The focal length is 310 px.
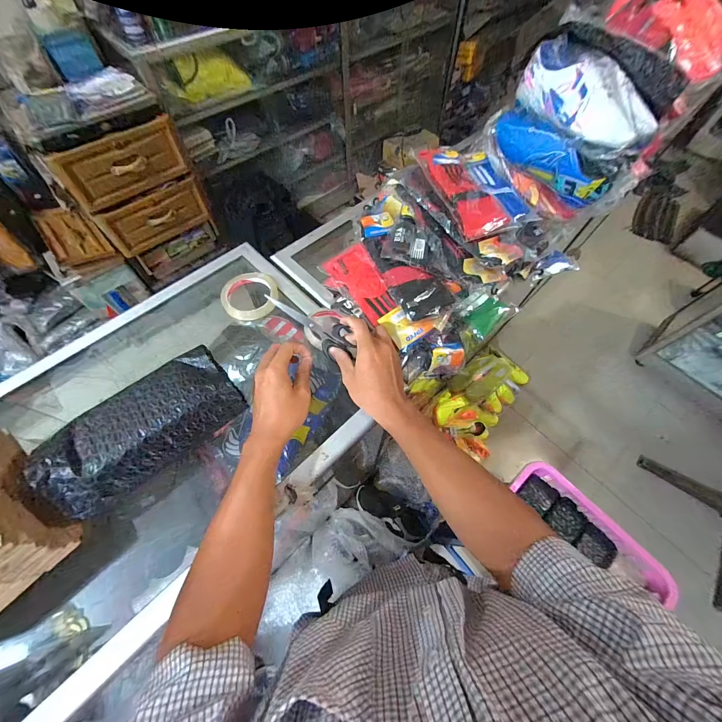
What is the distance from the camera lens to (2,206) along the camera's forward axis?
1246mm

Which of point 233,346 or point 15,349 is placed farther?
point 15,349

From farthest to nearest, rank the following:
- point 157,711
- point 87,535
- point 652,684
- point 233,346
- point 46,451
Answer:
point 233,346 → point 87,535 → point 46,451 → point 157,711 → point 652,684

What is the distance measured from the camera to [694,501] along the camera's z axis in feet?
4.559

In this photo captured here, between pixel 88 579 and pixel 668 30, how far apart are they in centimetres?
147.4

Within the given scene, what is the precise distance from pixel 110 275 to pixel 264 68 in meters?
1.145

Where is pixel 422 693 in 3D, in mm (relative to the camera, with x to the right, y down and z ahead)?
(43, 234, 222)

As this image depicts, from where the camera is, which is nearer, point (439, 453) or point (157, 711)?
point (157, 711)

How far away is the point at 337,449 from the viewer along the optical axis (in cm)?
45.0

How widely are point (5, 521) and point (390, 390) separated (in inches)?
16.98

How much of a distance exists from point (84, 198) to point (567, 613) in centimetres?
165.9

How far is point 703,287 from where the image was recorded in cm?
195.4

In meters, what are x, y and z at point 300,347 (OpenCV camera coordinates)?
(-0.087, -0.020, 0.452)

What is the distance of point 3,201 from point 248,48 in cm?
116.6

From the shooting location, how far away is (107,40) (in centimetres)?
115.0

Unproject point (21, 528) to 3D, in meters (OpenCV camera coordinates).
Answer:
(-0.347, 0.171, 0.321)

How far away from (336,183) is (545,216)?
1.650 meters

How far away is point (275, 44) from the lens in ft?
4.567

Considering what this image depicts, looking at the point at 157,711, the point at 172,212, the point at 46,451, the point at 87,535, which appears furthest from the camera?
the point at 172,212

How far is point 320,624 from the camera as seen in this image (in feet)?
1.110

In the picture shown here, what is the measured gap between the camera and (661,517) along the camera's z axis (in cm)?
140.6

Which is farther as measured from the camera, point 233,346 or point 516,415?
point 516,415

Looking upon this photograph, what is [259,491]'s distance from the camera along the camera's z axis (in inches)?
14.61
